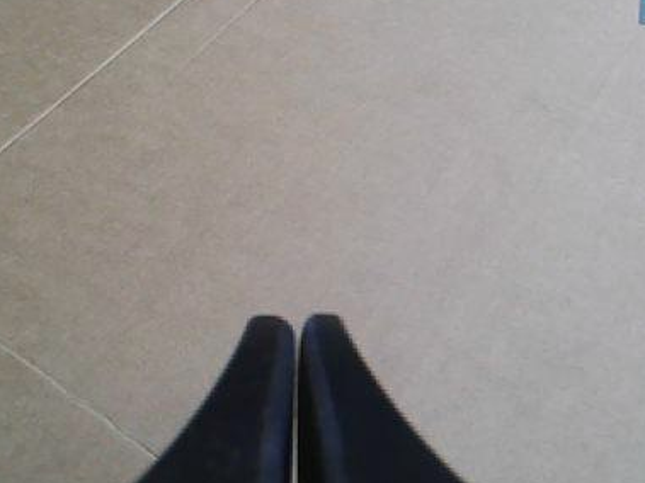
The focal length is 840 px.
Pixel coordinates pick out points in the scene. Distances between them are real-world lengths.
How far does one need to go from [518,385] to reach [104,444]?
0.448 feet

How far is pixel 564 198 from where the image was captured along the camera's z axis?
335mm

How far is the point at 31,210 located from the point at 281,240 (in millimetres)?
98

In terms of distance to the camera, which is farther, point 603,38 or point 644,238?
point 603,38

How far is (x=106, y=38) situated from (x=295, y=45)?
0.087 metres

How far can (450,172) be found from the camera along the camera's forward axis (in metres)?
0.339

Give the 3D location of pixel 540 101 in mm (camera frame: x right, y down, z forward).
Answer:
(93, -60, 362)

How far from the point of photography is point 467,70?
0.371 m

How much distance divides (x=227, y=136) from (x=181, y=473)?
27.4 cm

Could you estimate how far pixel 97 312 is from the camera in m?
0.300

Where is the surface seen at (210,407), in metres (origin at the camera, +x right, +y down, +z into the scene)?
(-0.012, 0.018, 0.094)

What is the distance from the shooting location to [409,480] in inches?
3.18

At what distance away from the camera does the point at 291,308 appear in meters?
0.303

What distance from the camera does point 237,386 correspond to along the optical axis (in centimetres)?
9.8

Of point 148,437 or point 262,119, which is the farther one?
point 262,119

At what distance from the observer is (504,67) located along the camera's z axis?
0.374 meters

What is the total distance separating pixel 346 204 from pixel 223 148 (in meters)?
0.057

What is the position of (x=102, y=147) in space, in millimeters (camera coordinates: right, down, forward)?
(-90, -39, 341)

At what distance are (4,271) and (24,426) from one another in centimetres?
6.1

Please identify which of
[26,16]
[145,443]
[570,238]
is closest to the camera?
[145,443]

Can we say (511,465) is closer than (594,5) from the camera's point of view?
Yes

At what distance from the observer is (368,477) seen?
81mm

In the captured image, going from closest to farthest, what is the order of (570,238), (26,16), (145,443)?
1. (145,443)
2. (570,238)
3. (26,16)
